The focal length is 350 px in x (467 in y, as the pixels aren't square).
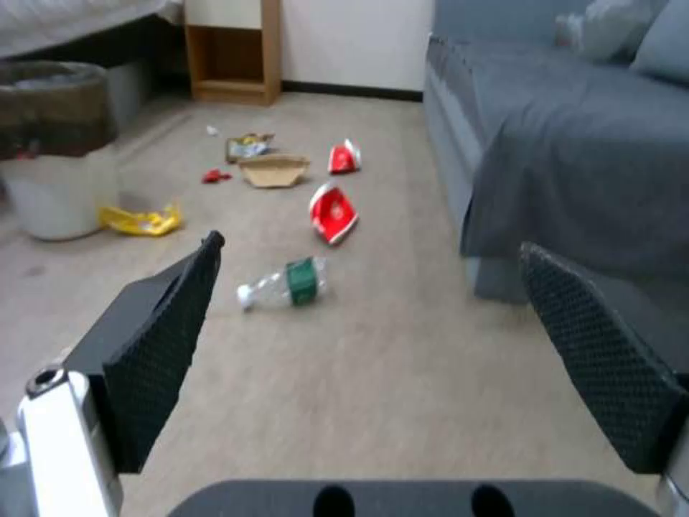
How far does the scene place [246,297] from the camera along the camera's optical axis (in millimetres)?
639

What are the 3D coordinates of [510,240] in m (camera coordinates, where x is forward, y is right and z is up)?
(0.585, 0.277, 0.023)

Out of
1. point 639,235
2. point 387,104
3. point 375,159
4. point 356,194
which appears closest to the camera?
point 639,235

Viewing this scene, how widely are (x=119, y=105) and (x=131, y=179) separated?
507 mm

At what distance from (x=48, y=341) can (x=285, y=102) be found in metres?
1.44

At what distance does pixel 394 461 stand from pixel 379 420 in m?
0.05

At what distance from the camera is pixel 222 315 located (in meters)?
0.64

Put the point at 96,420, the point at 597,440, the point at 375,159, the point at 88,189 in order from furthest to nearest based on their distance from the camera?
the point at 375,159 → the point at 88,189 → the point at 597,440 → the point at 96,420

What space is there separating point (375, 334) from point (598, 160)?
41.1 cm

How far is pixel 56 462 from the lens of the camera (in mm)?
56

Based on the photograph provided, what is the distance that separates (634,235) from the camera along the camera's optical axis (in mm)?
565

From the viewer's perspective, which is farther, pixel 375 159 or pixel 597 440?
pixel 375 159

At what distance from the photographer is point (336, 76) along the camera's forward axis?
1.95 meters

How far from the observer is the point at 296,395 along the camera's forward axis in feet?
1.71

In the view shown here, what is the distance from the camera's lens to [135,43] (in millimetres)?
1381

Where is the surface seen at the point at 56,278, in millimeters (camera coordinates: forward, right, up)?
(694, -580, -31)

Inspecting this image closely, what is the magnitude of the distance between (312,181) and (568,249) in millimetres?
727

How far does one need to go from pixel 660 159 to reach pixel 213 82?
1.77 m

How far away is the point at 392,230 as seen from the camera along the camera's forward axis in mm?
896

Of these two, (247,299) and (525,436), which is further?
(247,299)

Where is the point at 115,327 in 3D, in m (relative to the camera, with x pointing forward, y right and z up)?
(0.079, -0.052, -0.012)

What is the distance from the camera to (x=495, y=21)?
157.9 cm

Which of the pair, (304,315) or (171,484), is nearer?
(171,484)
